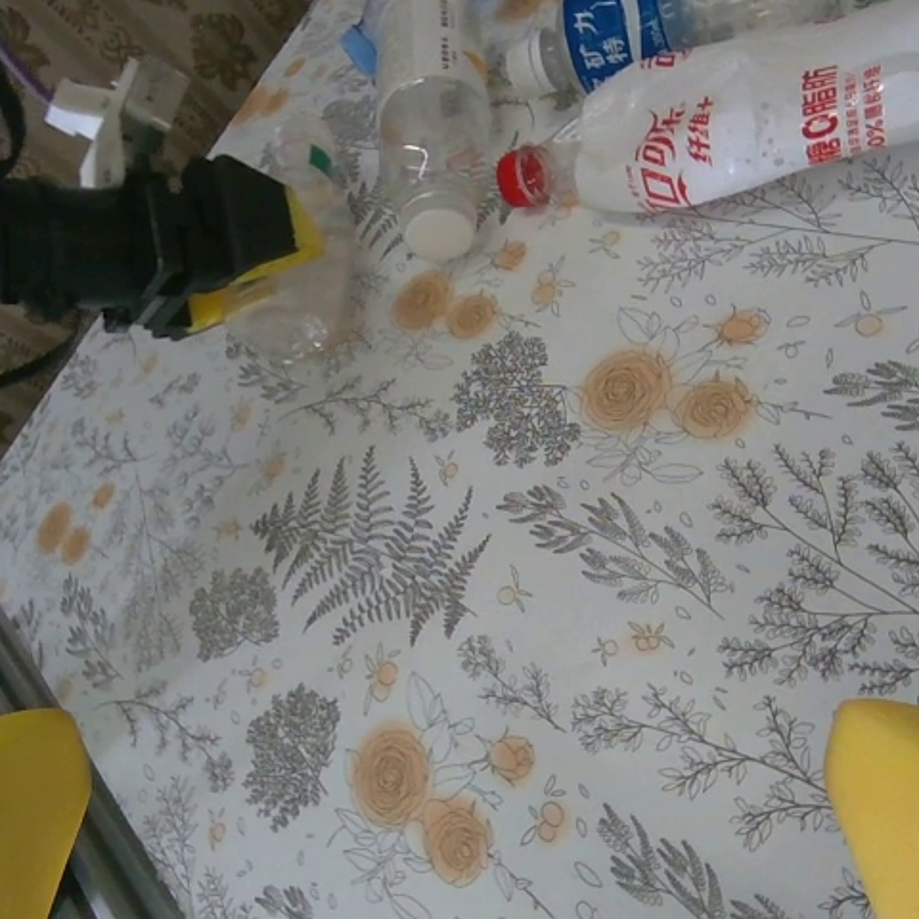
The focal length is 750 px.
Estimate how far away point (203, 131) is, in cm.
72.5
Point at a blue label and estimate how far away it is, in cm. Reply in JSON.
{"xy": [605, 39], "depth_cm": 36.0}
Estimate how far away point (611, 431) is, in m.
0.33
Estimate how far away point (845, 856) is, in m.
0.22
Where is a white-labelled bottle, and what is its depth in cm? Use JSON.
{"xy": [435, 115], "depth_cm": 40.7}
